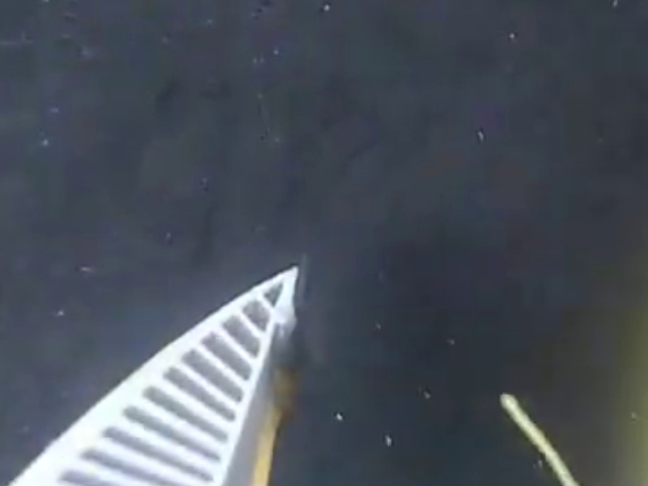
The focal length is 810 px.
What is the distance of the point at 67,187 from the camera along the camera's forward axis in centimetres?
17.7

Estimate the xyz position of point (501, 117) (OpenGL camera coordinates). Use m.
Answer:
(0.041, 0.029, -0.186)

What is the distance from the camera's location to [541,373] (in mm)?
183

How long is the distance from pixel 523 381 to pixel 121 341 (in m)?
0.09

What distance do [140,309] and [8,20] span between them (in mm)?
68

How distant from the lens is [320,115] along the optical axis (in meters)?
0.18

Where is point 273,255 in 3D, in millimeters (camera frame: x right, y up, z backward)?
(-11, -3, -180)

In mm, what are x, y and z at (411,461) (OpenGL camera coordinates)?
(19, -47, -180)

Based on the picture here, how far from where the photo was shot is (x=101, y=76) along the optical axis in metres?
0.18

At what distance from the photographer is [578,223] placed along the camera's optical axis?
18.6cm

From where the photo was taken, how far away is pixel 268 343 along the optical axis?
119 millimetres

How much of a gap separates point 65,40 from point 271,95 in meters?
0.04

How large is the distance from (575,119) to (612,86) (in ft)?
0.04

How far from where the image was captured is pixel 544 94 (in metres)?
0.19

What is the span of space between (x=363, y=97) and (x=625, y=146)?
0.210ft

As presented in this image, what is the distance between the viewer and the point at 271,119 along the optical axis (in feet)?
0.60

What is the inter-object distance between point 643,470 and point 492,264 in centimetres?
5.8

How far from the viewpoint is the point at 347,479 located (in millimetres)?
178
